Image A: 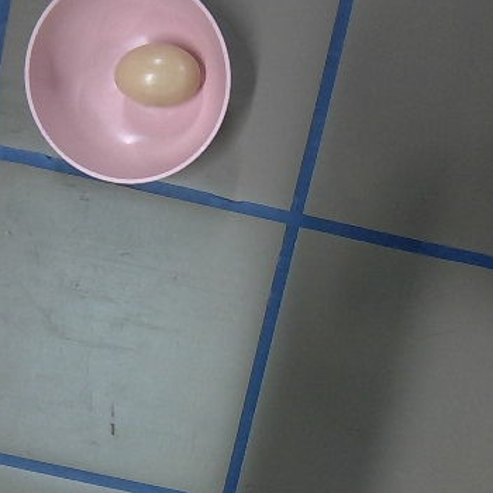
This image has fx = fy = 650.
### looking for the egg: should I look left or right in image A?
left

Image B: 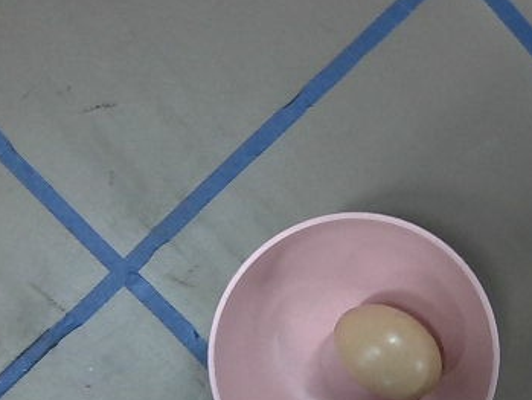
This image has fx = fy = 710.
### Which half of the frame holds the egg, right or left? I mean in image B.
right

